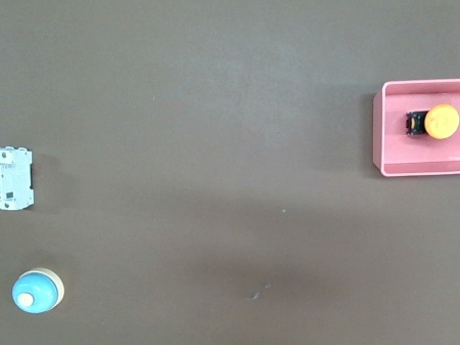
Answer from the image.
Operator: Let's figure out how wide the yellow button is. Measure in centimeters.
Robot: Approx. 4.1 centimeters.
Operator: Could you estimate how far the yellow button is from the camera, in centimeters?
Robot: Approx. 45.0 centimeters.
